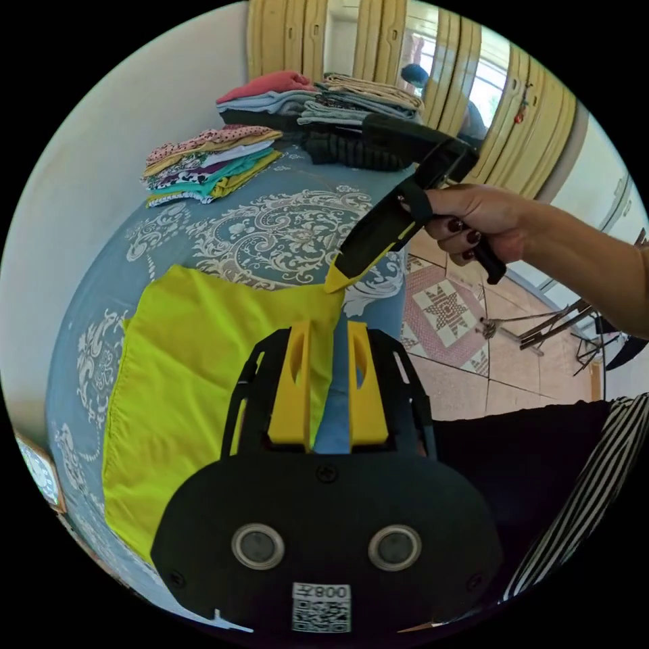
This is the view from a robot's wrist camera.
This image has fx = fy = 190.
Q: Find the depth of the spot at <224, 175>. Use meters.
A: The spot at <224, 175> sits about 0.347 m away.
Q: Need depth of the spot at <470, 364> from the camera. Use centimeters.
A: The spot at <470, 364> sits about 80.5 cm away.
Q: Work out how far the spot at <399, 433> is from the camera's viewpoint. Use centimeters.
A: Its depth is about 6.2 cm.
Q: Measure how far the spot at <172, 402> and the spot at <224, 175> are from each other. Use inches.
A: Just about 20.5 in.
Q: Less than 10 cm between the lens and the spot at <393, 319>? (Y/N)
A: N
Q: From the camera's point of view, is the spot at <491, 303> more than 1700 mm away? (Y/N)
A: N
